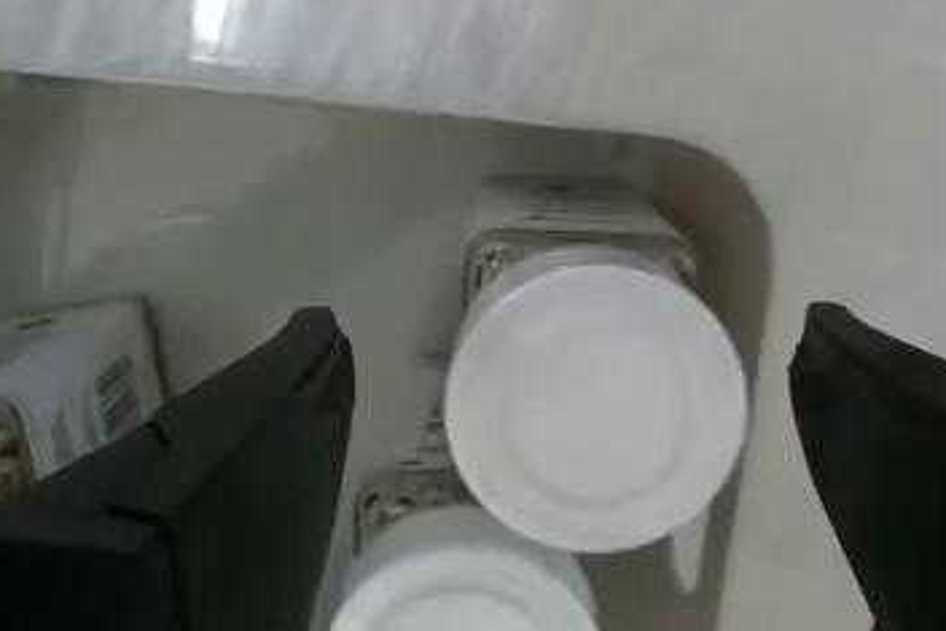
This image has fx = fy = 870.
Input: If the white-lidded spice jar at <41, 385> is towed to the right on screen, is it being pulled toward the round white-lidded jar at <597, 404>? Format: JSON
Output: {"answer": "yes"}
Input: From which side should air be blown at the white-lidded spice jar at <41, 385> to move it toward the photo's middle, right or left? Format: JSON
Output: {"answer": "left"}
